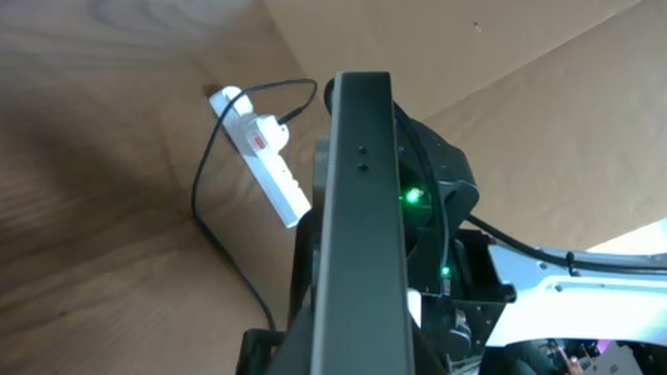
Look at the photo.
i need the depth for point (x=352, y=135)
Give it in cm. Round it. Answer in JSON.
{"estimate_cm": 10}

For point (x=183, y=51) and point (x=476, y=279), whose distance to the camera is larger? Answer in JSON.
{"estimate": "point (x=183, y=51)"}

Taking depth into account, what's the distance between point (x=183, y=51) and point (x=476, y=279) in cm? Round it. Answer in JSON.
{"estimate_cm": 51}

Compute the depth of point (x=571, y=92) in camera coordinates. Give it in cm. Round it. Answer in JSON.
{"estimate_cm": 89}

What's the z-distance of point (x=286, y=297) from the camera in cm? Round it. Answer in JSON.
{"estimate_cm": 59}

